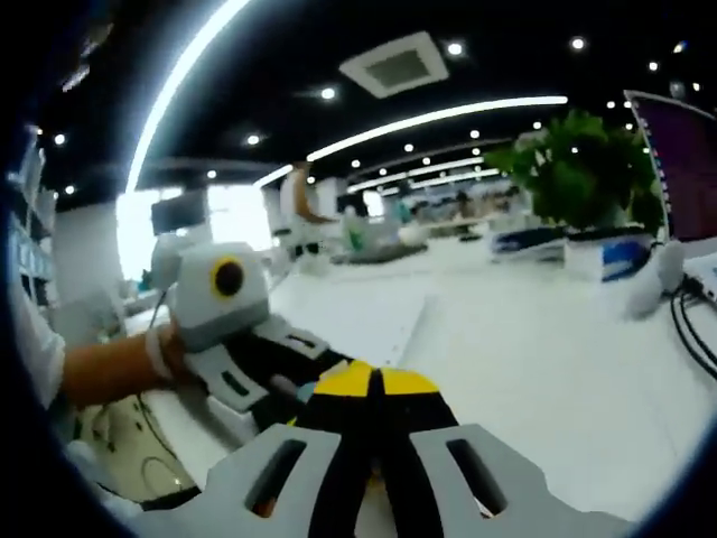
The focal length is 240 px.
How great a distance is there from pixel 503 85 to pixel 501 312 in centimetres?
408.3

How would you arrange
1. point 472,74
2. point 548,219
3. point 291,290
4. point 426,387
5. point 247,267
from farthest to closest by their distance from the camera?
1. point 472,74
2. point 291,290
3. point 548,219
4. point 247,267
5. point 426,387

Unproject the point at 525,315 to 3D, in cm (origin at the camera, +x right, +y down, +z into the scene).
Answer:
(16.0, 5.6, 20.5)

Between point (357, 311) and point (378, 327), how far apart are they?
3.10 inches

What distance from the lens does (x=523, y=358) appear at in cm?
14.4

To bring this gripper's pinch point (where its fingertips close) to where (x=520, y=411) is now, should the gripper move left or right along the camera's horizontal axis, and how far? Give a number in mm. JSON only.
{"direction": "right", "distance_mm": 74}

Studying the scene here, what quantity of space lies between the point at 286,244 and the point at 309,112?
3.164 meters

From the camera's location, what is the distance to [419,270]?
0.530m

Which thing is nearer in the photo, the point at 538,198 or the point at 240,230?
the point at 538,198

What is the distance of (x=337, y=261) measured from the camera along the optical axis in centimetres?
92.5

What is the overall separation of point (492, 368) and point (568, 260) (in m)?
0.265

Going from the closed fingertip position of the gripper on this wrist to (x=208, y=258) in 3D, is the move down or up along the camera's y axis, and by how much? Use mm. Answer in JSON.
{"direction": "up", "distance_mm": 57}

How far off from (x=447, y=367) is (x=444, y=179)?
18.374 ft

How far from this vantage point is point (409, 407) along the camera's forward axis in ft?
0.245

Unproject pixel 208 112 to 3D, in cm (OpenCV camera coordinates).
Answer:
(-215.0, -196.7, 212.9)

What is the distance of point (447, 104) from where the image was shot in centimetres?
321.5

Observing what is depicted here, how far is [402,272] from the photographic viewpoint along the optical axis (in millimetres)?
543

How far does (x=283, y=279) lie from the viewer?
2.605 feet

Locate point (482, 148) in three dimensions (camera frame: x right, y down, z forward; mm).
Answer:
(2656, -2710, 4816)

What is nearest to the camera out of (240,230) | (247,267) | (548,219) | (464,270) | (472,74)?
(247,267)

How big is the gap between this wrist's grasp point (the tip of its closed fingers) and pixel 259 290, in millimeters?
101

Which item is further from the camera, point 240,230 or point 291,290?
point 240,230

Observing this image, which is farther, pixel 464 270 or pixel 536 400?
pixel 464 270

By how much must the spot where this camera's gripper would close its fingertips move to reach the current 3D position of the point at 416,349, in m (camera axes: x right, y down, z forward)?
(0.029, 0.025, 0.077)

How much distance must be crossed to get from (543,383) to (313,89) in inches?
134.17

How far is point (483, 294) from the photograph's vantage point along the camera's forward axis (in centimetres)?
29.8

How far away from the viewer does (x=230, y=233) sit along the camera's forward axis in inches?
167.04
